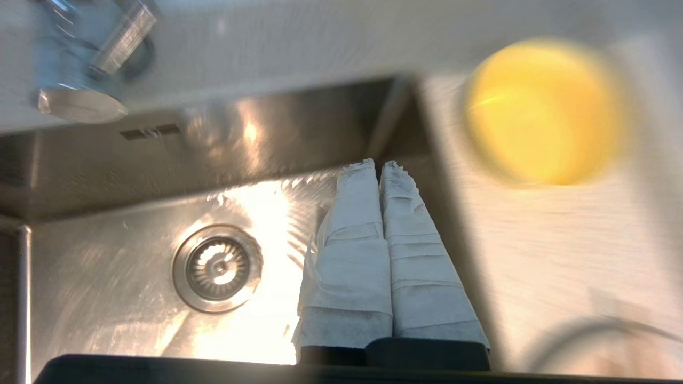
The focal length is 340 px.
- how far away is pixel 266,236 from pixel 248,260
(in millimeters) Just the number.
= 42
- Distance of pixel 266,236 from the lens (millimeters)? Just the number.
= 511
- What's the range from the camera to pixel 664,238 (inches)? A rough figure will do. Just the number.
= 12
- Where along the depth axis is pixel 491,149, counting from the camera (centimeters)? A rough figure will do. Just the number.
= 30
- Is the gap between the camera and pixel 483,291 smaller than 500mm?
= yes
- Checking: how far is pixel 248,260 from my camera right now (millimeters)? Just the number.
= 499
